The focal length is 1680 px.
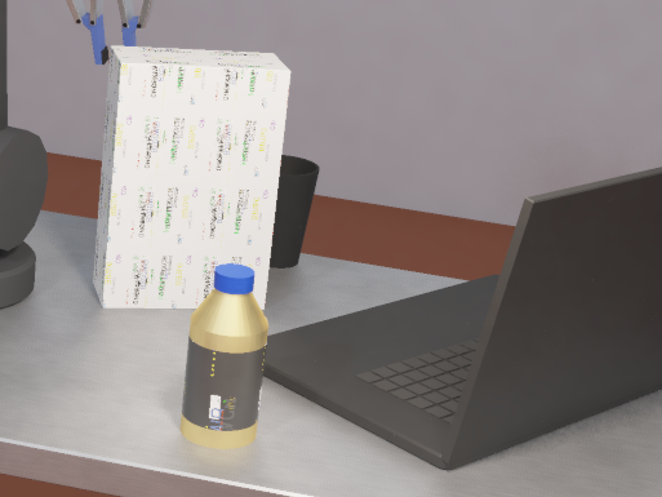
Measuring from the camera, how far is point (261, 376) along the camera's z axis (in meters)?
1.26

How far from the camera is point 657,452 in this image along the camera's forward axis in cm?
134.6

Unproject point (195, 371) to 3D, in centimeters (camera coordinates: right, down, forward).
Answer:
(-10.1, 9.1, 124.6)

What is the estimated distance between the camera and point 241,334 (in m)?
1.23

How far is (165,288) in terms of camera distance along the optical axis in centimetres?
149.9

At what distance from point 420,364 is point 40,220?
18.65 inches

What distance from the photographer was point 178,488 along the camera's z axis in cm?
121.8

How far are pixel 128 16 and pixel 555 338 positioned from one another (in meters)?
0.62

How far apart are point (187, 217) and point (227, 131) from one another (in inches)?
3.37

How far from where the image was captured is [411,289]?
5.339ft

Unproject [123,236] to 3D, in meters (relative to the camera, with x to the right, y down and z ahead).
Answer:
(-0.183, -0.010, 1.471)

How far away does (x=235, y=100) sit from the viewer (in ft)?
4.77

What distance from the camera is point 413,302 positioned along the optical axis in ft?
5.12

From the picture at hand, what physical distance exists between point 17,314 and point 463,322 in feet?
1.31

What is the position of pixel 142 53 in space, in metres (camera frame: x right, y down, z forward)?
(-0.164, -0.170, 1.456)

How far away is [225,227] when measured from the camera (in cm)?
149.3
